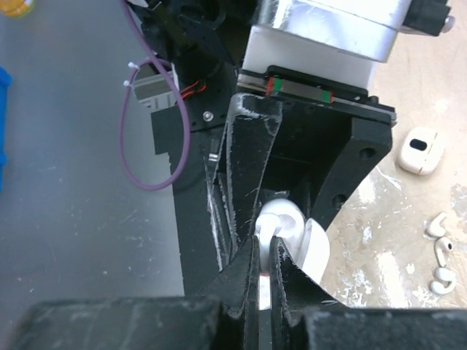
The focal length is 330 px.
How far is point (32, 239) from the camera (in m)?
0.435
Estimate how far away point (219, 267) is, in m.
0.383
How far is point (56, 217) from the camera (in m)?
0.438
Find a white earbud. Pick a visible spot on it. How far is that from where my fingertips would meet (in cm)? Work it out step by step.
Where the fingertips would meet: pixel (265, 242), depth ≈ 14.9 cm
White earbud: pixel (442, 246), depth ≈ 34.8 cm
Forward = object depth − fingertip depth = 34.8 − 14.9 = 19.9 cm
Right of the fingertips ≈ 18.9 cm
Down from the fingertips ≈ 2.8 cm
Straight-line distance = √(forward² + right² + down²) = √(19.9² + 18.9² + 2.8²) = 27.6 cm
